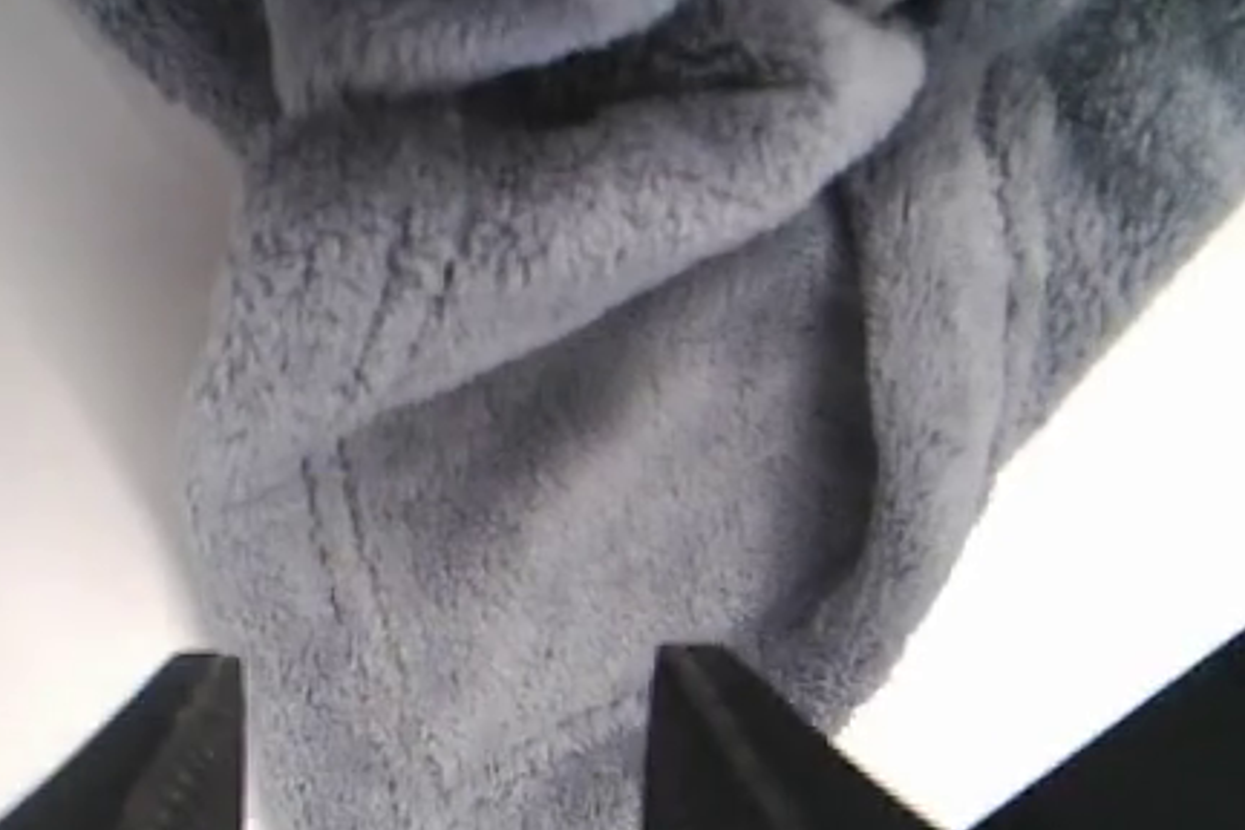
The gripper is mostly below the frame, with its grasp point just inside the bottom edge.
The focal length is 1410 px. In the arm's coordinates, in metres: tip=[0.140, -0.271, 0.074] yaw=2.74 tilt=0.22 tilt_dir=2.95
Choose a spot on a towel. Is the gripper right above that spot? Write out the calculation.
Towel: pixel (586, 439)
Going straight down, the gripper lands at: (329, 491)
Offset right in the picture ≈ 0.036 m
Offset up in the picture ≈ 0.005 m
Picture right, in the arm's axes = (cos(yaw), sin(yaw)) = (cos(2.74), sin(2.74)) = (-0.920, 0.391)
Picture up, in the arm's axes = (-sin(yaw), cos(yaw)) = (-0.391, -0.920)
Move = offset right × picture right + offset up × picture up = 0.036 × (-0.920, 0.391) + 0.005 × (-0.391, -0.920) = (-0.035, 0.009) m
Target = tip + move = (0.140, -0.271) + (-0.035, 0.009) = (0.105, -0.262) m
Length of the move = √((-0.035)² + 0.009²) = 0.036 m
Lined up (within 0.02 m)? 0.036 ≥ 0.02, so no
